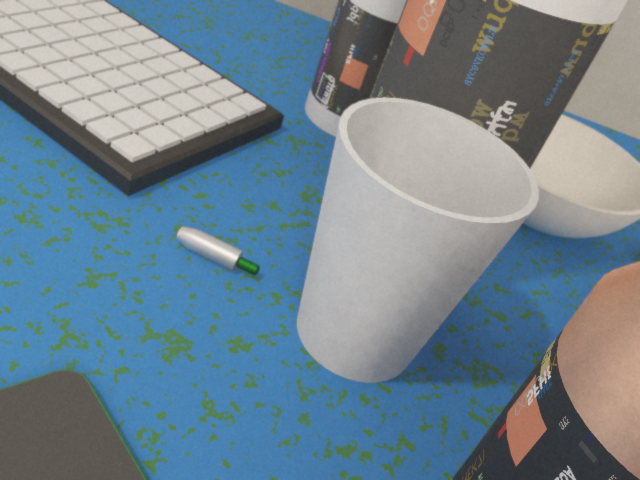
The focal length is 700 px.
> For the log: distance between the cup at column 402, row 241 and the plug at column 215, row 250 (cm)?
~11.6 cm
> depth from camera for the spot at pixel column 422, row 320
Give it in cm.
Around 27.9 cm.
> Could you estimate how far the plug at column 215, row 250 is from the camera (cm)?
Around 33.3 cm.
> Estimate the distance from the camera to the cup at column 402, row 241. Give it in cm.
Somewhere near 24.8 cm.
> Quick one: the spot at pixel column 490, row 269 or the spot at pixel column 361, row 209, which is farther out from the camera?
I think the spot at pixel column 490, row 269.
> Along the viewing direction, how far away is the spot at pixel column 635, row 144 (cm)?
Somewhere near 61.3 cm.
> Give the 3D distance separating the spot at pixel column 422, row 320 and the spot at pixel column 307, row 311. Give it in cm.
roughly 5.3 cm
